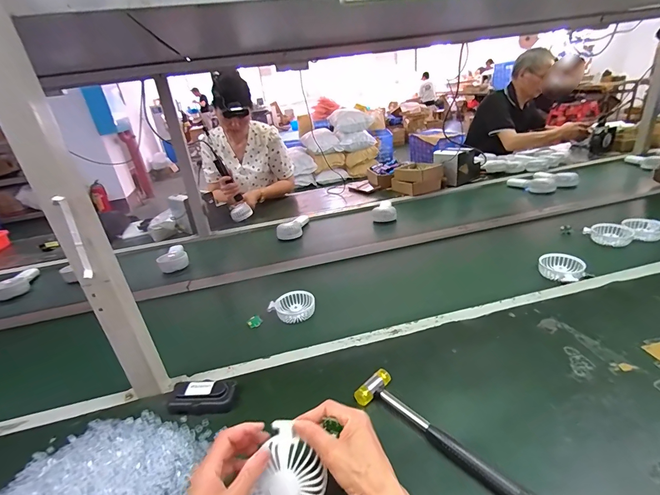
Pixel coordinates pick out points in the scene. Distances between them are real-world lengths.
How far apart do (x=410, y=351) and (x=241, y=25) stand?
2.909ft

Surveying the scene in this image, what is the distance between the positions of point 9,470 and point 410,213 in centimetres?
121.4

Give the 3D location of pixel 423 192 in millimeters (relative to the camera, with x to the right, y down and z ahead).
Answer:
(378, -223, 1348)

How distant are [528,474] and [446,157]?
1.216 meters

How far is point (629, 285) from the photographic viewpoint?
2.236 feet

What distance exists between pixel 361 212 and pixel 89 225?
3.210 ft

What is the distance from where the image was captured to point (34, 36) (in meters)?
0.718

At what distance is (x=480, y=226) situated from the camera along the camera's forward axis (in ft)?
3.422

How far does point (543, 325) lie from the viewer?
1.998 ft

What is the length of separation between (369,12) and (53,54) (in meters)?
0.833

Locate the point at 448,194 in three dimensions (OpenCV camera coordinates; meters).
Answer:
(0.481, -0.215, 1.355)

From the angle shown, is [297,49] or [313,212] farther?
[313,212]

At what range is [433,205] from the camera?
131.1cm

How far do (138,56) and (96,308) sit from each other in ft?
2.504

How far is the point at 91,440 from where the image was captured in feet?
1.599

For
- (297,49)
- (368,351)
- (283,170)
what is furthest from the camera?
(283,170)

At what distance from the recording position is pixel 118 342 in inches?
20.59

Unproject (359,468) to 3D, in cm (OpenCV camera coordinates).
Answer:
(3.0, 22.4, 33.9)

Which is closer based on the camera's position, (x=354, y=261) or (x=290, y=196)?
(x=354, y=261)

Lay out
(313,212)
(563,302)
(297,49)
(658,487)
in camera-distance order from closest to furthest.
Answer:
(658,487) < (563,302) < (297,49) < (313,212)

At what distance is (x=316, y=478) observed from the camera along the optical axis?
0.375 m

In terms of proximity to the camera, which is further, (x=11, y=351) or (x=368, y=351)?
(x=11, y=351)

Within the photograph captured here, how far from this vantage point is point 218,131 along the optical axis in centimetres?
149.9
